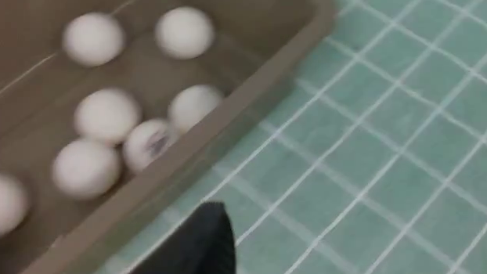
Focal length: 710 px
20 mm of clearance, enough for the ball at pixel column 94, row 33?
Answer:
no
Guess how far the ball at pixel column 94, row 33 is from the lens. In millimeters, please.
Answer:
512
